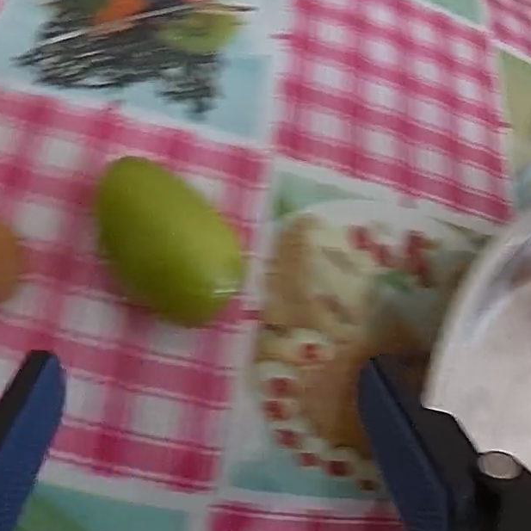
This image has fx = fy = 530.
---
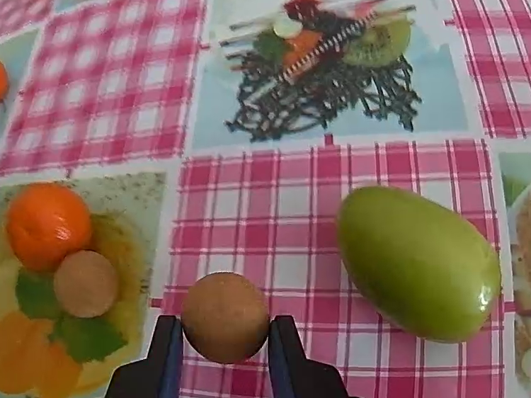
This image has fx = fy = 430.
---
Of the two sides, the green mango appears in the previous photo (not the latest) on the left.
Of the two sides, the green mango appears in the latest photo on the right.
